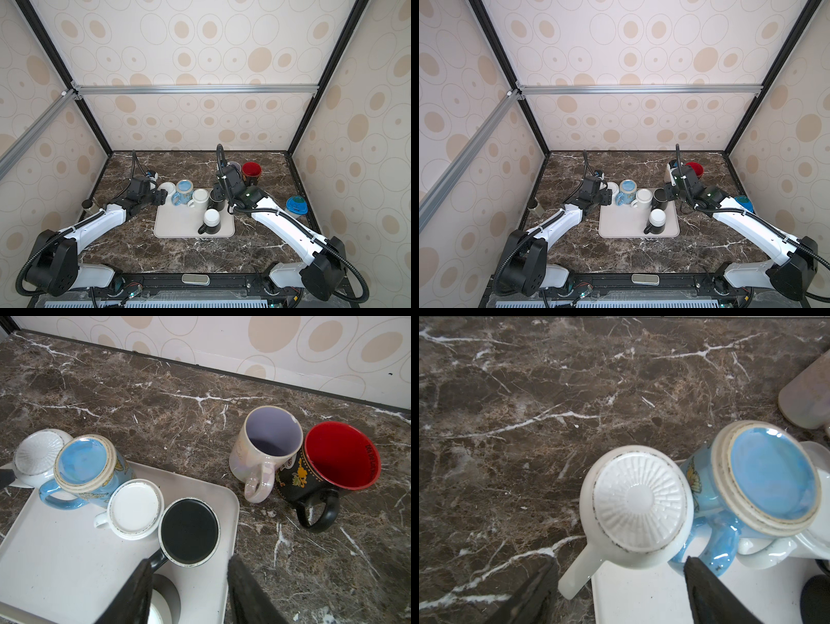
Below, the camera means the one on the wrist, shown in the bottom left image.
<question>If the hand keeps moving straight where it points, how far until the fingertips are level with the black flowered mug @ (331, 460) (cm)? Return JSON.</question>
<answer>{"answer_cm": 22.1}</answer>
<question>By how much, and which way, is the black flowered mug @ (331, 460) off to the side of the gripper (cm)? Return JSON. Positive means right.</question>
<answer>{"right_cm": 25.9}</answer>
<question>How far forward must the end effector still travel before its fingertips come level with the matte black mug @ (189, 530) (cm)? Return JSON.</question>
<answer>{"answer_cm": 10.0}</answer>
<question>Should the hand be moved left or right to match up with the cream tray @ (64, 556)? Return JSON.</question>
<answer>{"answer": "left"}</answer>
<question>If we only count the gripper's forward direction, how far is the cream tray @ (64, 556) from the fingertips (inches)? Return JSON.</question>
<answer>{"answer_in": 5.5}</answer>
